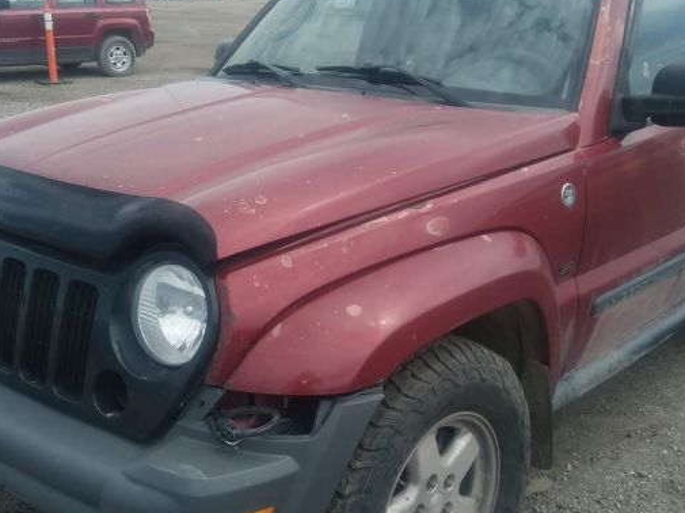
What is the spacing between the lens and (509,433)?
2.64m

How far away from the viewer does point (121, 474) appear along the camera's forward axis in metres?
2.05

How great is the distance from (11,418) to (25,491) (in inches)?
7.2

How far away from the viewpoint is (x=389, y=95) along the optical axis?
3197mm

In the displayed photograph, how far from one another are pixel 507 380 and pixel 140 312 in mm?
1035

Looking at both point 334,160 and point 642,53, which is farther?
point 642,53

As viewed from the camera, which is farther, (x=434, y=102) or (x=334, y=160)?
(x=434, y=102)

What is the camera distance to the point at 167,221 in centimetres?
212

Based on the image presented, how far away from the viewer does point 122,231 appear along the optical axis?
85.2 inches

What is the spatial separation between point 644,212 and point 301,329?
163cm

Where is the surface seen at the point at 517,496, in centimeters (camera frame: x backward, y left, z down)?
(-274, -51, 70)

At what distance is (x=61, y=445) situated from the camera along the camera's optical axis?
7.17 ft

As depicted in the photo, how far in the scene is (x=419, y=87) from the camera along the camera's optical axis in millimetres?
3177

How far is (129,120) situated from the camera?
3025mm

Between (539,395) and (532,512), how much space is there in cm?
65

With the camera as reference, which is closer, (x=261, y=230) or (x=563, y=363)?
(x=261, y=230)

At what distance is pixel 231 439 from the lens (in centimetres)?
205

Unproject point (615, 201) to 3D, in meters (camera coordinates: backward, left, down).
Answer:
(-3.04, -0.89, -0.18)

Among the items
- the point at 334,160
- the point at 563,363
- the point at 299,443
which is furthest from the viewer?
the point at 563,363

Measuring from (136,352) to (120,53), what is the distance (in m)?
15.1

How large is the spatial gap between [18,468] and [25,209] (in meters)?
0.65

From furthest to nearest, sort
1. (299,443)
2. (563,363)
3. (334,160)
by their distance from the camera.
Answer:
(563,363) → (334,160) → (299,443)

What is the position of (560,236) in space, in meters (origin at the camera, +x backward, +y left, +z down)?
(-2.81, -0.66, -0.06)
